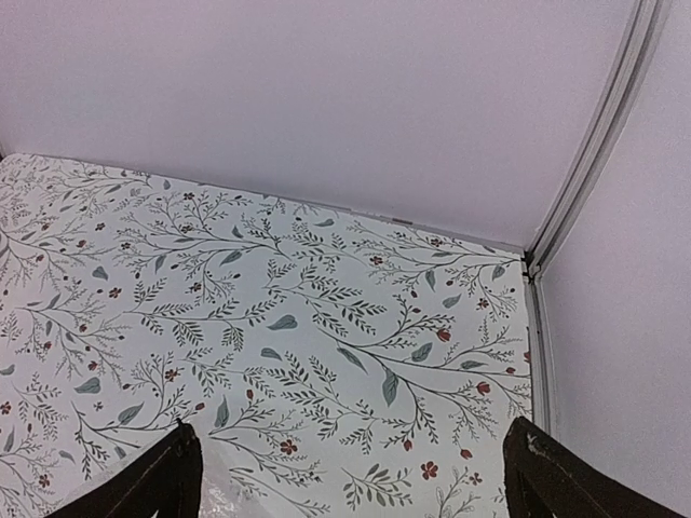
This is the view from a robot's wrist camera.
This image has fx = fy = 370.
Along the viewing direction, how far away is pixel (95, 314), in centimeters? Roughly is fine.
36 centimeters
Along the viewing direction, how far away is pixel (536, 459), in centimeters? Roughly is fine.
7 centimeters
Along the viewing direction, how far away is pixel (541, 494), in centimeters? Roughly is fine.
7 centimeters
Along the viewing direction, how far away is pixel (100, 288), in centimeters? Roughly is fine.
39 centimeters
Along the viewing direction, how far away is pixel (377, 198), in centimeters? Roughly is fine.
52 centimeters
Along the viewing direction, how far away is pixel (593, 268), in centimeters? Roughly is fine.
37 centimeters
